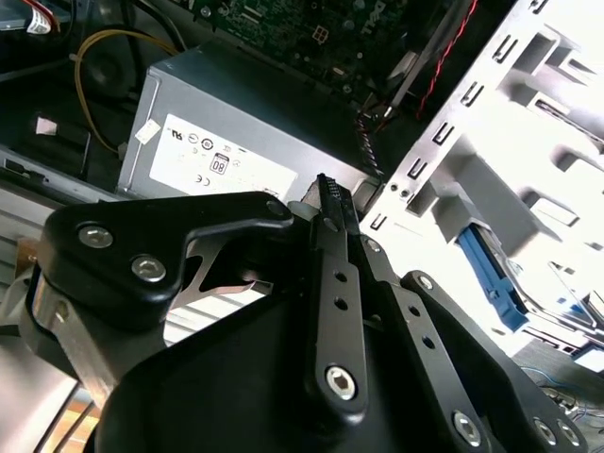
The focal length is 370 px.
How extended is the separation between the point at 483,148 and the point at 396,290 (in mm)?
312

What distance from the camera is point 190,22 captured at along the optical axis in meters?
0.307

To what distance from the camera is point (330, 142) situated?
0.227 m

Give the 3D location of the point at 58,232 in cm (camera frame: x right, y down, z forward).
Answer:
(-4.7, 0.2, 7.1)

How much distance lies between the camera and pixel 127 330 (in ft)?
0.233

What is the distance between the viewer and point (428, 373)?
0.235ft

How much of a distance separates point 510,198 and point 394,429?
0.273 meters

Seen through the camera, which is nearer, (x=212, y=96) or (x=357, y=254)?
(x=357, y=254)

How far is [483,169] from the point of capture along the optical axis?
343mm

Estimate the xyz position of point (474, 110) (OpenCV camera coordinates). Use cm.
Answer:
(8.3, -5.4, 17.8)

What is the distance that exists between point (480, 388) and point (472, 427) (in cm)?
2.8

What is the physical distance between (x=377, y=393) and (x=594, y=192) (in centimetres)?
41.1

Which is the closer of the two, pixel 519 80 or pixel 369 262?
pixel 369 262

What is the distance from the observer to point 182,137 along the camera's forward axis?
0.677 ft

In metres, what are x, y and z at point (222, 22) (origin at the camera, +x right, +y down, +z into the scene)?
(-0.064, -0.164, 0.301)

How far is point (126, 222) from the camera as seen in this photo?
8.2 cm

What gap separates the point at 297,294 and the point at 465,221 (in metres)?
0.311

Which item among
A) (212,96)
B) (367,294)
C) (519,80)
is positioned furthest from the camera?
(519,80)

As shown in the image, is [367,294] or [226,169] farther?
[226,169]

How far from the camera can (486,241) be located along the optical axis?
338mm

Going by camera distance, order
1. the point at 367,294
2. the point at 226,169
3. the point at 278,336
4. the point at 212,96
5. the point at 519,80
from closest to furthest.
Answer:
the point at 278,336 → the point at 367,294 → the point at 212,96 → the point at 226,169 → the point at 519,80

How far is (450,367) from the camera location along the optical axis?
7.7 cm

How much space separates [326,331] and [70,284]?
0.049 meters
